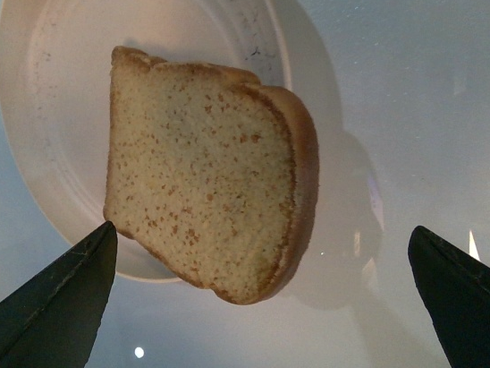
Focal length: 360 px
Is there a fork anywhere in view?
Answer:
No, there isn't a fork in view.
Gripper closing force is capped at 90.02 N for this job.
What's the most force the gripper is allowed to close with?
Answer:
The closing force is capped at 90.02 N.
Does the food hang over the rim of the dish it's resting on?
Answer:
Yes, on one side.
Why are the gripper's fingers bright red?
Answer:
They aren't red; they're black.
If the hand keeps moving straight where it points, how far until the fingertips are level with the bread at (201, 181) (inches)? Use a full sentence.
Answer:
Counting only the direction the gripper points, the bread at (201, 181) is ahead of the jaw tips by 2.7 inches.
